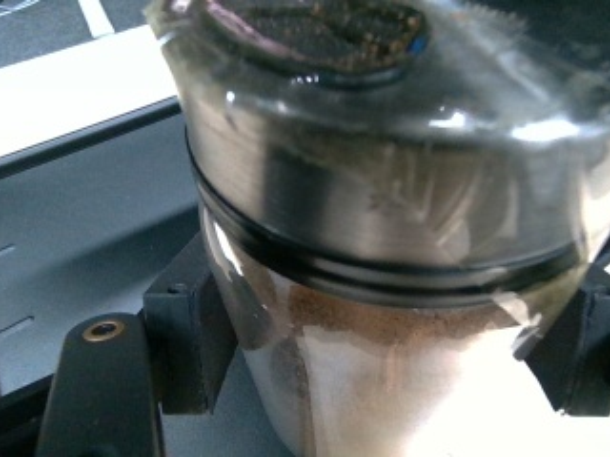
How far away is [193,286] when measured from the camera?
77 millimetres

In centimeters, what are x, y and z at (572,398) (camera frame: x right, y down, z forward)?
(5.0, 3.2, 7.4)

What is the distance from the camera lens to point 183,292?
7.6cm

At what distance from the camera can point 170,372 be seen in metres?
0.078

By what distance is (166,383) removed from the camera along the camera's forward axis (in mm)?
78

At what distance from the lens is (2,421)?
64 millimetres

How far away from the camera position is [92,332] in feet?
0.231

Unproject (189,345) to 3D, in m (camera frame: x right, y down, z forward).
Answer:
(-0.020, 0.021, 0.076)

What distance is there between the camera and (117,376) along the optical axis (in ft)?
0.196

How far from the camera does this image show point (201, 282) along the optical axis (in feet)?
0.256

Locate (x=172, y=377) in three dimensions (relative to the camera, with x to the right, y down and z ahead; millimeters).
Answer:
(-24, 28, 78)

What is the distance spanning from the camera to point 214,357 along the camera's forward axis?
0.083 metres

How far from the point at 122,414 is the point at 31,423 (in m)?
0.022
